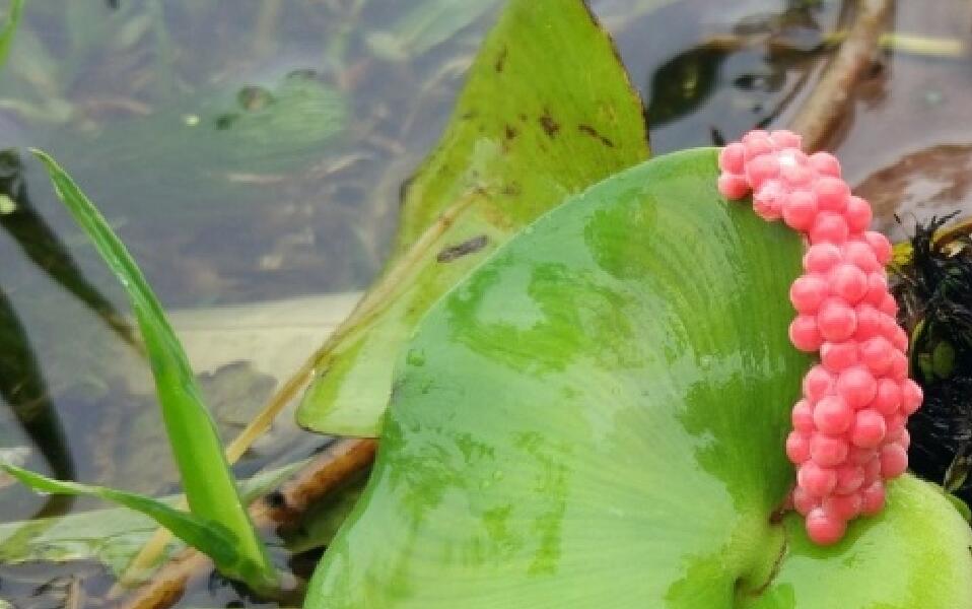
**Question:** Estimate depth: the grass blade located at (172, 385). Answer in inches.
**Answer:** 6.8 inches

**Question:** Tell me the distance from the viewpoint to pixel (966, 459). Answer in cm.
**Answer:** 16.9 centimetres

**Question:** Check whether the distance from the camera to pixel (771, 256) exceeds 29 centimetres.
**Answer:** no

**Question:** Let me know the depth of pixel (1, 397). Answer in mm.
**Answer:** 215 millimetres

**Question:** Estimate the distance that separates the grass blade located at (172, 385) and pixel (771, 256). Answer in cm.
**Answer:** 5.3 centimetres

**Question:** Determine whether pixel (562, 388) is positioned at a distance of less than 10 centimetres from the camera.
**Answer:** no

